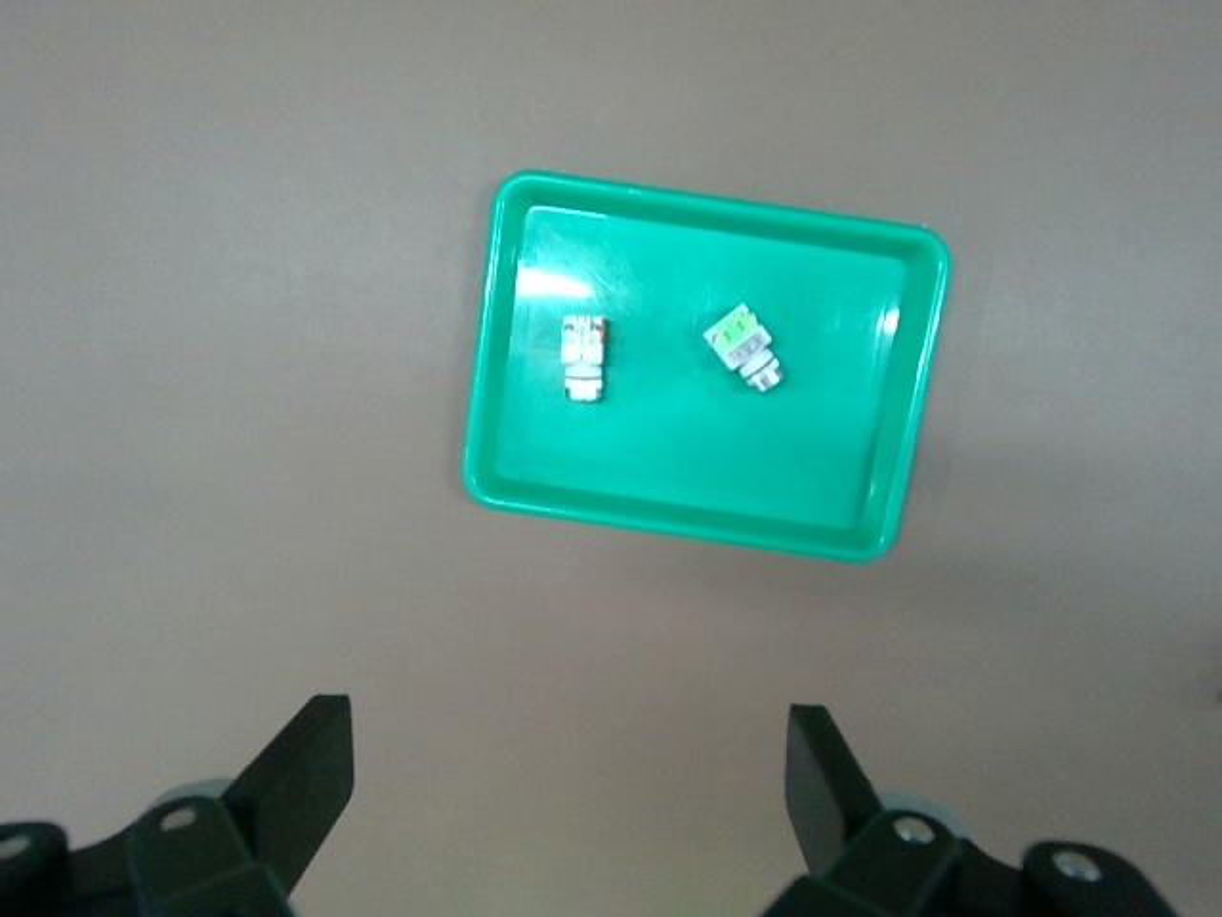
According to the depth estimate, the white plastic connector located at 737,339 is fifty-four centimetres from the camera.
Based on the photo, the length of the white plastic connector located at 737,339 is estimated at six centimetres.
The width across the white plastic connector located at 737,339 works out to four centimetres.
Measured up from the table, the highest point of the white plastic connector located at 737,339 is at three centimetres.
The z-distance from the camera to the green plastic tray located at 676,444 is fifty-nine centimetres.
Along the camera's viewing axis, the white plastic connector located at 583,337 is fifty-four centimetres out.
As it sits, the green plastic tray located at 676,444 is two centimetres tall.
